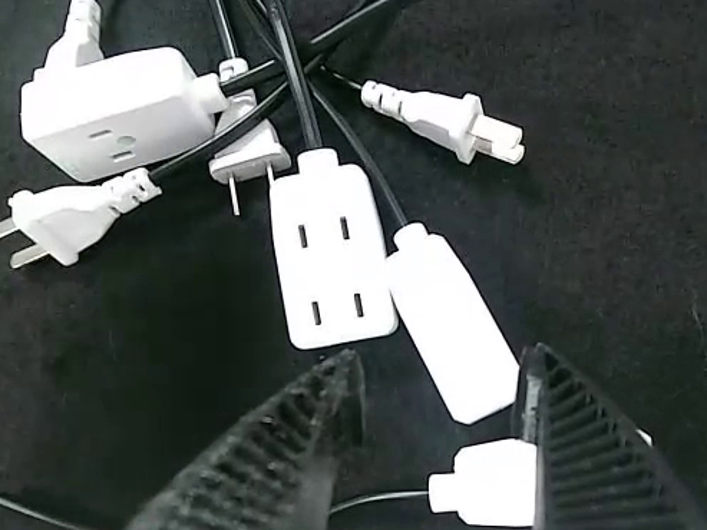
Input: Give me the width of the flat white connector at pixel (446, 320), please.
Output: 2.1 centimetres
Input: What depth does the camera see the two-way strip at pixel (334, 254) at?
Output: 17.6 centimetres
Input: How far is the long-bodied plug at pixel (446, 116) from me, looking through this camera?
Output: 18.6 centimetres
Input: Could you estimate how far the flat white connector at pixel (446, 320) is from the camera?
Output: 16.5 centimetres
